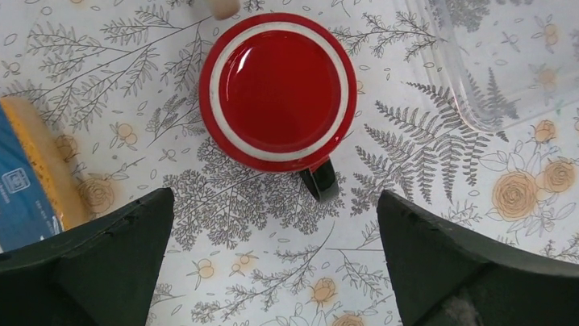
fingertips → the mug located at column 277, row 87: 5.6 centimeters
